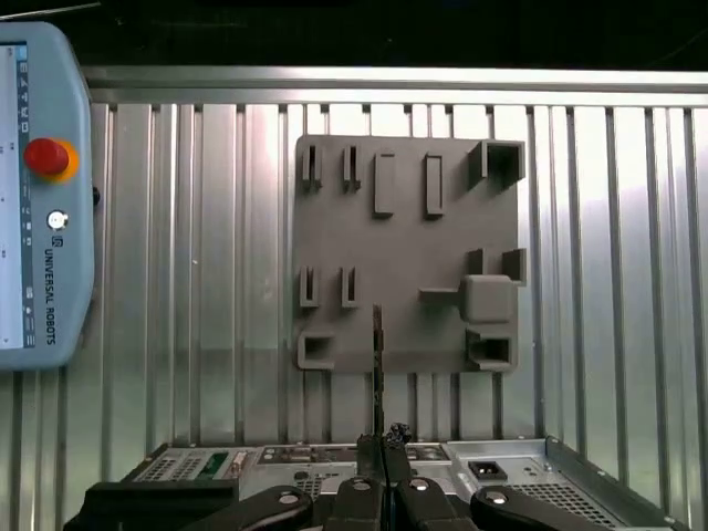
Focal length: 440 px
In this picture, how far from the camera is the spot at x=500, y=302?
The camera is 26.6 cm from the spot at x=500, y=302.

What margin of depth does the spot at x=193, y=22 have over the spot at x=551, y=87?
Around 79.9 cm deeper.

Looking at this photo, what's the depth of the spot at x=419, y=49?
Estimated at 125.7 cm.

In this picture, how far from the camera is the spot at x=197, y=260?
Its depth is about 40.4 cm.

What's the depth of the spot at x=291, y=431 in this frame?
About 40.1 cm from the camera.

